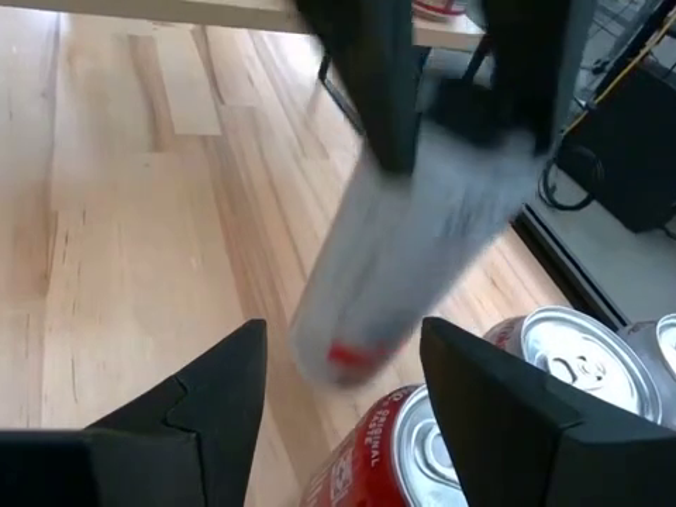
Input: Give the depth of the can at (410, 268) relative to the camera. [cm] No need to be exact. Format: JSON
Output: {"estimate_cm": 13}
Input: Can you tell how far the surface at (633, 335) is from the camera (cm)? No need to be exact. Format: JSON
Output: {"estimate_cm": 21}
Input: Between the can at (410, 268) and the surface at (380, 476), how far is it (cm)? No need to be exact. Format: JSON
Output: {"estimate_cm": 6}
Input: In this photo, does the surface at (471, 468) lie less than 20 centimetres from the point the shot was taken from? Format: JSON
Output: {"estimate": true}
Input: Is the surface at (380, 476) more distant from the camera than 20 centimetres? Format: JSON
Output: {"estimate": false}
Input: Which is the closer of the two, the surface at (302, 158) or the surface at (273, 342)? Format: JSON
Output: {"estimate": "surface at (273, 342)"}
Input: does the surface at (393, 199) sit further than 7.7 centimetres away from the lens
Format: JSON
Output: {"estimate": true}
